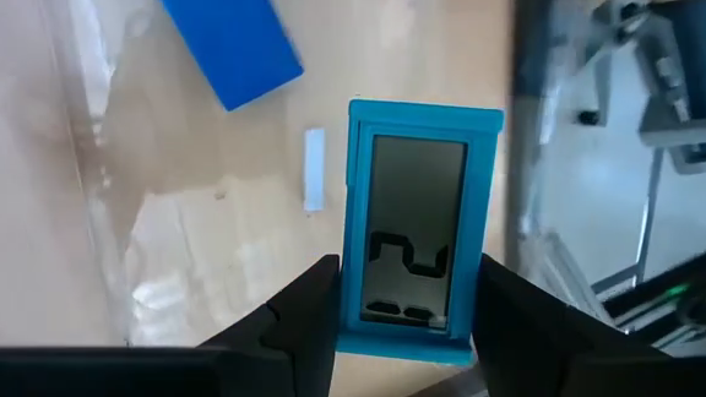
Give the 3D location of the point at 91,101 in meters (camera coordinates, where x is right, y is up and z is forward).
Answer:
(-0.099, 0.037, 0.151)

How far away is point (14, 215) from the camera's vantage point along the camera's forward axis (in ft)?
0.495

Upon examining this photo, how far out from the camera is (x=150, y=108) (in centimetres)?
16.0

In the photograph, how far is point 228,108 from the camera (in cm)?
15.5

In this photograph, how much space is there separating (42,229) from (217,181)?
67mm

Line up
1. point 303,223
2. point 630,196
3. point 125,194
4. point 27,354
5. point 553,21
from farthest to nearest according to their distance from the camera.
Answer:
point 630,196
point 553,21
point 303,223
point 125,194
point 27,354

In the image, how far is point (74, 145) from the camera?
0.153 meters

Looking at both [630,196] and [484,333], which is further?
[630,196]

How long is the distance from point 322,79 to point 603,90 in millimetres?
204

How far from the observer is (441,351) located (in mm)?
90

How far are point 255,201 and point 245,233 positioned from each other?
16 mm

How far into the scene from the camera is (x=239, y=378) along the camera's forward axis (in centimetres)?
4.1

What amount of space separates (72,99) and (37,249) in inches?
2.38

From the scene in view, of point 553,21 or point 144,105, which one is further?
point 553,21

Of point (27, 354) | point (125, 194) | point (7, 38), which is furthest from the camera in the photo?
point (125, 194)

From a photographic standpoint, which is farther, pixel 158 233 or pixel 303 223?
pixel 303 223

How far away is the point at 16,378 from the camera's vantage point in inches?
1.44

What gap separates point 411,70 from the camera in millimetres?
204

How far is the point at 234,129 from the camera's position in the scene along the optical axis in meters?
0.176

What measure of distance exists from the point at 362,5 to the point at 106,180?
13.4 cm

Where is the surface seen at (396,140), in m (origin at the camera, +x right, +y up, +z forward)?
(0.009, 0.013, 0.086)

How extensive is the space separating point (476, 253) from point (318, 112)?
123 mm

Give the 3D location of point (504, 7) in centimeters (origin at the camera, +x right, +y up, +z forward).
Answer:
(8.4, 10.6, 21.7)
